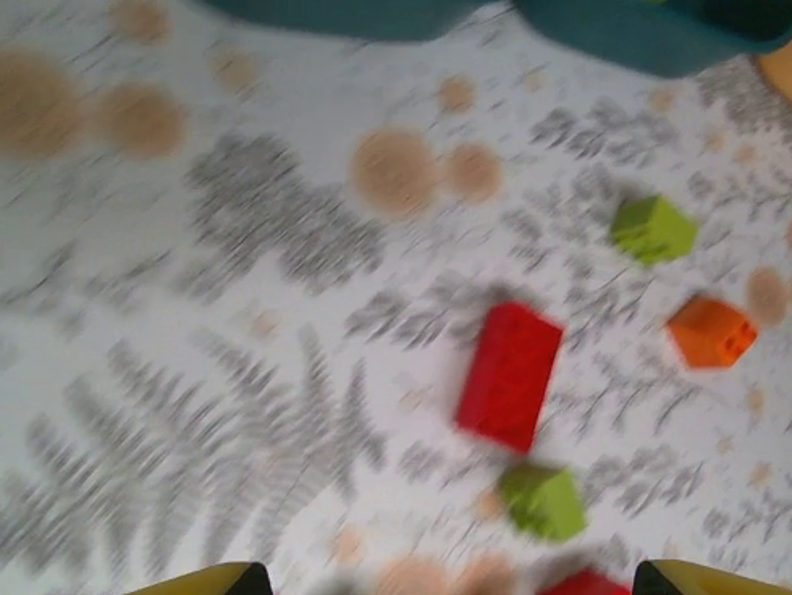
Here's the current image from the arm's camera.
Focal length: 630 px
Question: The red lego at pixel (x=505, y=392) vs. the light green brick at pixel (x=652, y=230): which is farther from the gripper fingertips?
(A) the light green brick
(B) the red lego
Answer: (A)

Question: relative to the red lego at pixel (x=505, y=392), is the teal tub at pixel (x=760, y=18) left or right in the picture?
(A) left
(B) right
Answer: (B)

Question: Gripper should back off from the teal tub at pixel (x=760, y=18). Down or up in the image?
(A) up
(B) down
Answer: (B)

